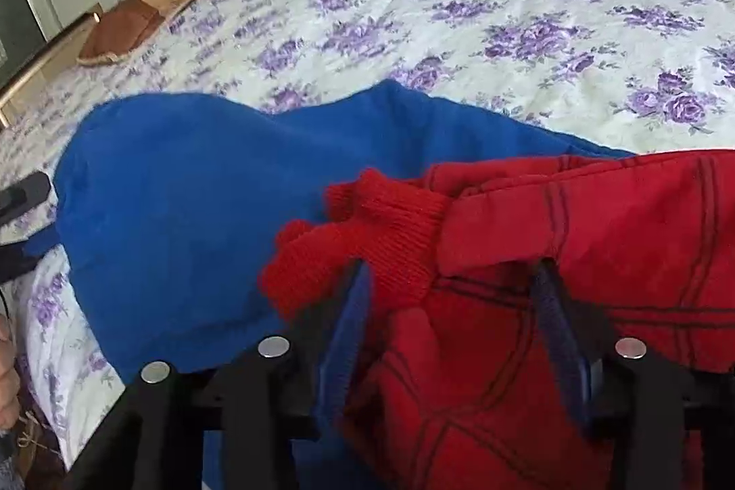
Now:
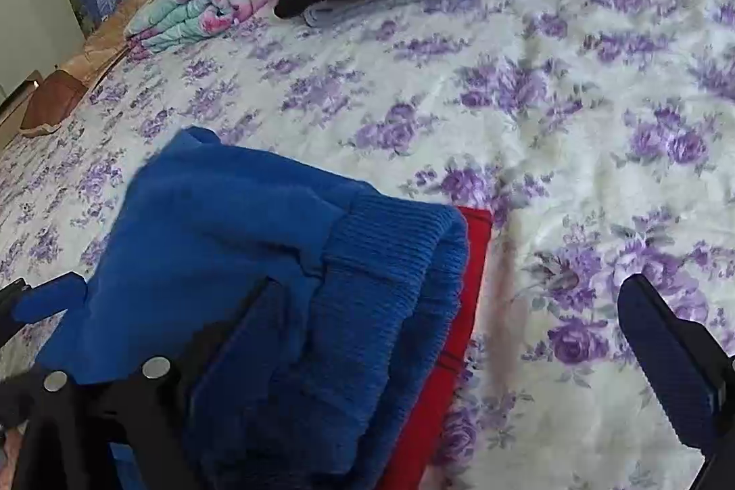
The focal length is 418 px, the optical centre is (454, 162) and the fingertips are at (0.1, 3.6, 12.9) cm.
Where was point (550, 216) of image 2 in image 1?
out of view
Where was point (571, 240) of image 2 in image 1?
out of view
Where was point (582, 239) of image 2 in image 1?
out of view
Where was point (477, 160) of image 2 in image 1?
out of view
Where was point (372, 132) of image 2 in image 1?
[650, 100]
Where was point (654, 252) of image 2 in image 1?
out of view
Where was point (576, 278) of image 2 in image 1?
out of view
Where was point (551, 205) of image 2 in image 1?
out of view
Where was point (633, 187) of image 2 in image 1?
out of view
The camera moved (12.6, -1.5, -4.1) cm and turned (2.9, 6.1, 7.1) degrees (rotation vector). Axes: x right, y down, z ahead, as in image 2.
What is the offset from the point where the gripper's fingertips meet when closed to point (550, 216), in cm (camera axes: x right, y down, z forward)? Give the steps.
In image 1: out of view, so can't triangulate
Depth ≈ 17.8 cm
Right of the camera = (x - centre x) × depth / focal length = (550 - 454) × 17.8 / 418 = 4.1 cm
Down from the camera = (y - centre y) × depth / focal length = (216 - 162) × 17.8 / 418 = 2.3 cm
Offset = (right, down, depth) - fingertips = (4.1, 2.3, 17.8) - (0.1, 3.6, 12.9) = (4.0, -1.3, 4.9) cm
Between the fingers? no
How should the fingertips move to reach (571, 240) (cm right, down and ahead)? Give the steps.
In image 1: out of view, so can't triangulate
Depth ≈ 16.5 cm
Right of the camera ≈ 4.8 cm
Down from the camera ≈ 3.2 cm
Offset = (right, down, depth) - fingertips = (4.8, 3.2, 16.5) - (0.1, 3.6, 12.9) = (4.7, -0.4, 3.6) cm
Between the fingers? no
